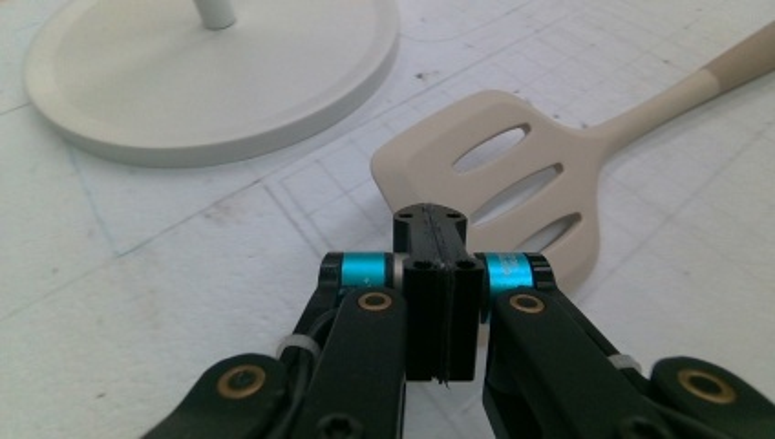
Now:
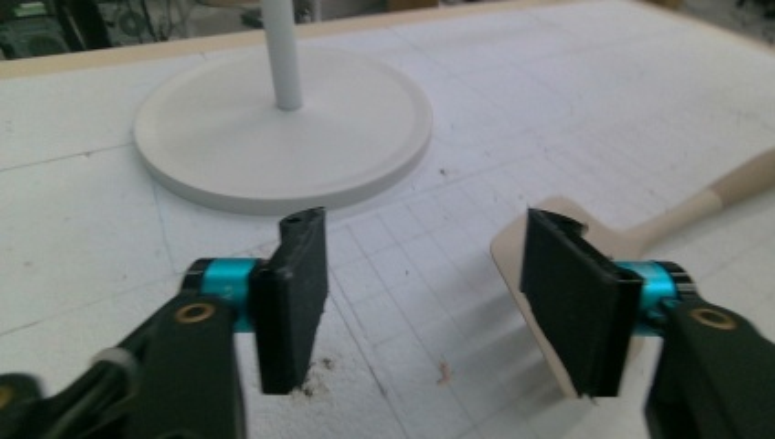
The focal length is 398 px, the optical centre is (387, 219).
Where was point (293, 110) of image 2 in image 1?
[225, 29]
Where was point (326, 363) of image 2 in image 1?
hidden
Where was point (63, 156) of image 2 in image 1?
out of view
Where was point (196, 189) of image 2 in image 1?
[122, 147]
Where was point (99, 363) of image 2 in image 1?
on the gripper
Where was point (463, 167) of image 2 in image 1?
[443, 66]
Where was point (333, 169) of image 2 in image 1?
[287, 93]
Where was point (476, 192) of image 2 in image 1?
[463, 95]
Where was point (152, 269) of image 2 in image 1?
[88, 255]
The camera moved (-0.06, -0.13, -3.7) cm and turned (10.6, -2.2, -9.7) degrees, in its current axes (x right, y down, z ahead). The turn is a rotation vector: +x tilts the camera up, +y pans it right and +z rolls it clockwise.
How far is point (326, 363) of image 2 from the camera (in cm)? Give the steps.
In image 1: hidden, so can't triangulate
Depth by eye ≈ 16.9 cm
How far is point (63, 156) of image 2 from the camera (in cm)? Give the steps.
In image 1: out of view, so can't triangulate
Depth by eye ≈ 25.4 cm
